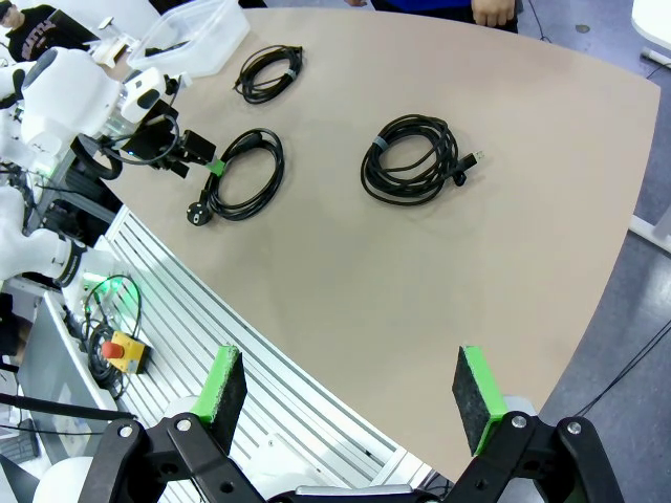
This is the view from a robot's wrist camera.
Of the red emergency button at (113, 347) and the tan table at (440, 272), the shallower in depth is the tan table.
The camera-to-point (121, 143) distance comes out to 45.7 cm.
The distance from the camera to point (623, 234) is 34.8 cm.
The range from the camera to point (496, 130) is 45.6 cm.
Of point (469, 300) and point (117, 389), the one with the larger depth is point (117, 389).
